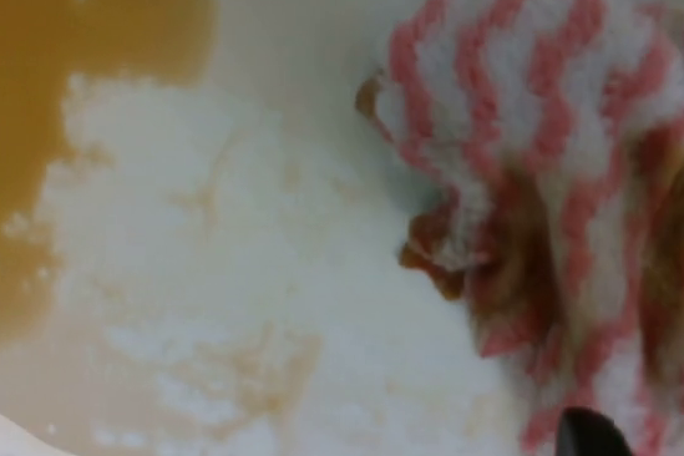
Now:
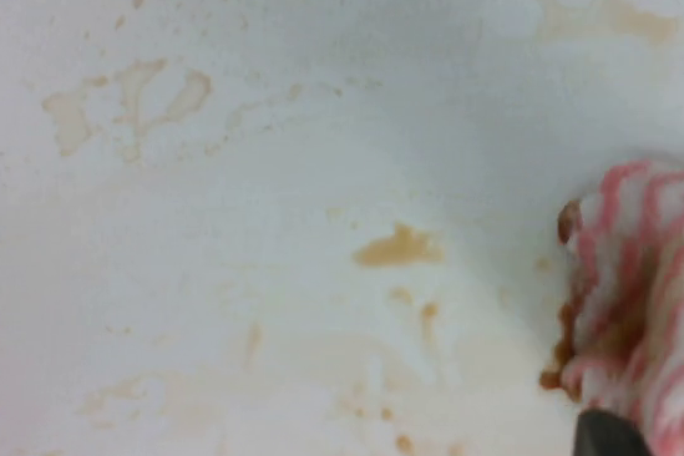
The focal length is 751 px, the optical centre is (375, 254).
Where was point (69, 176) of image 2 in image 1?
out of view
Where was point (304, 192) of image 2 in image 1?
out of view
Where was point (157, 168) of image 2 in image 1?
out of view
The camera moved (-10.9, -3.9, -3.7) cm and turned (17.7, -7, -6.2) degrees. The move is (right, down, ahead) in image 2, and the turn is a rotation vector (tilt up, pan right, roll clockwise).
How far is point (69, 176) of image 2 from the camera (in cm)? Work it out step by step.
Same point in image 1: out of view, so can't triangulate
Depth ≈ 28.3 cm
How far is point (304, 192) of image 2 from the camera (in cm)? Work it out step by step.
Same point in image 1: out of view, so can't triangulate
Depth ≈ 25.7 cm
